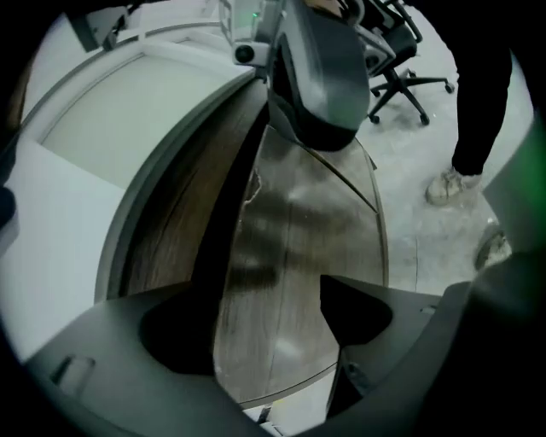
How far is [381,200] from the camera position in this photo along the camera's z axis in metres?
0.561

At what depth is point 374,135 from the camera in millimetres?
657

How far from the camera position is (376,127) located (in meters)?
0.650

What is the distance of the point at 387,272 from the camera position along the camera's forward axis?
1.122 ft

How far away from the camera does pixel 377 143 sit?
2.078 ft

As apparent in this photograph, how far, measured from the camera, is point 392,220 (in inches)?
19.29

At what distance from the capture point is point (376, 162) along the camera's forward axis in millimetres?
624

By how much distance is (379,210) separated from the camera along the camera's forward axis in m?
0.416

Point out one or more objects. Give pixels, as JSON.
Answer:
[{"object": "door", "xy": [290, 230]}]
